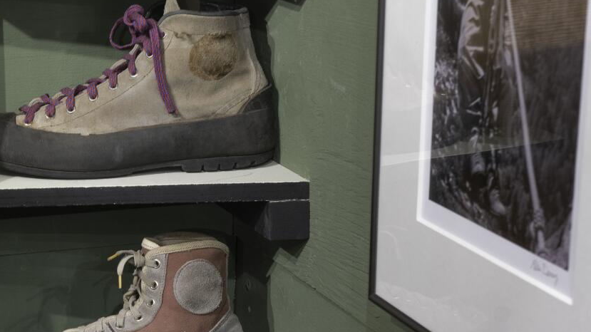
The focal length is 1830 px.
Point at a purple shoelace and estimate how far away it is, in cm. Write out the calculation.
Pixel: (110, 75)
Opposite edges: (25, 124), (160, 37)
Span in pixels = sqrt((160 - 25)^2 + (124 - 37)^2) = 161 px
Real span: about 14.2 cm
Depth = focal length * real span / span in pixels = 1830 * 14.2 / 161 = 161.4 cm
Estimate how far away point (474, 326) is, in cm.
133.9
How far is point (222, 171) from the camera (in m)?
1.65
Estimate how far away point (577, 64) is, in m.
1.19
